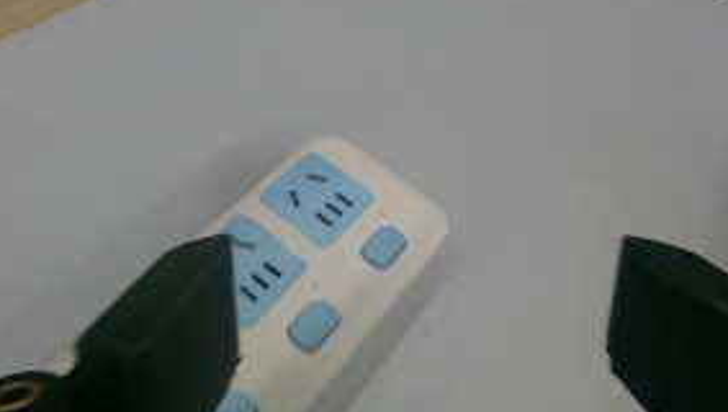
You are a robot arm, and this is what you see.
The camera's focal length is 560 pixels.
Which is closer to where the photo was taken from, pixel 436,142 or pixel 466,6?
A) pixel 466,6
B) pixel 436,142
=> B) pixel 436,142
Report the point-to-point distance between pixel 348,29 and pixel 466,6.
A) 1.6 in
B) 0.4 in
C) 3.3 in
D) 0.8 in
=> C) 3.3 in
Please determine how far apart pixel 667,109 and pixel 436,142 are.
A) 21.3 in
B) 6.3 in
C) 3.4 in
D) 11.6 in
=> B) 6.3 in
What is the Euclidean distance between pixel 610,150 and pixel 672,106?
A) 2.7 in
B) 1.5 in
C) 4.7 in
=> A) 2.7 in
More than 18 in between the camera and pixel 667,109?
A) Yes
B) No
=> B) No
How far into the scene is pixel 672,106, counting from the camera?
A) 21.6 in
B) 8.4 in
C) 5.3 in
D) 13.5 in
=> D) 13.5 in
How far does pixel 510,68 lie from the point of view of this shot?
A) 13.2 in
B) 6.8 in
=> A) 13.2 in
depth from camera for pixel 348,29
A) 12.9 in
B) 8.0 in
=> A) 12.9 in
